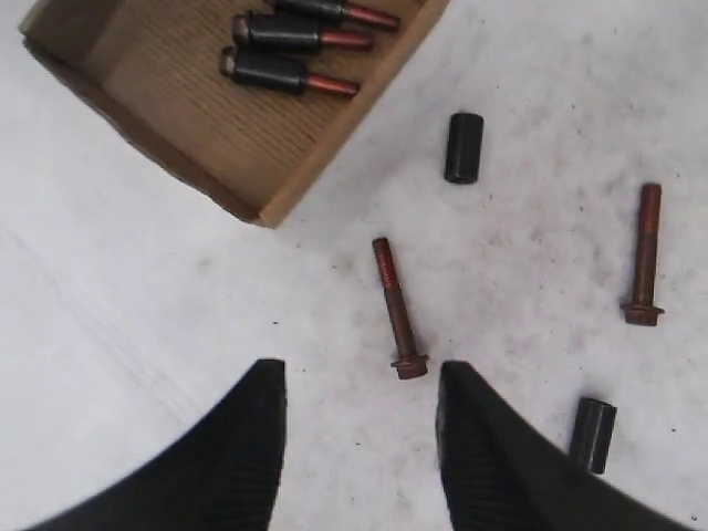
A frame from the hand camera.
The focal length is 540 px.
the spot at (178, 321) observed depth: 30 cm.
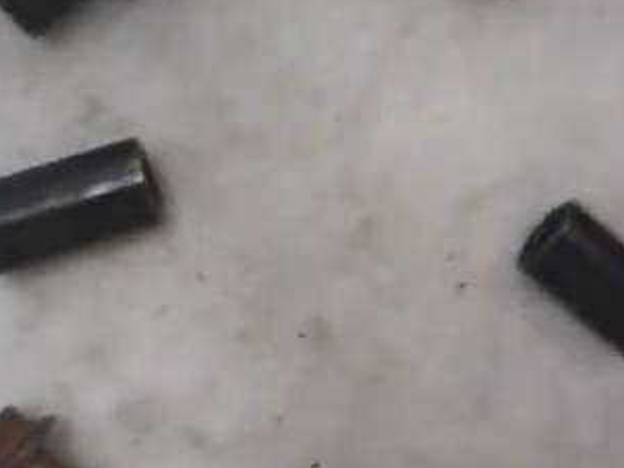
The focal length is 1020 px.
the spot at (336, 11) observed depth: 21 cm.
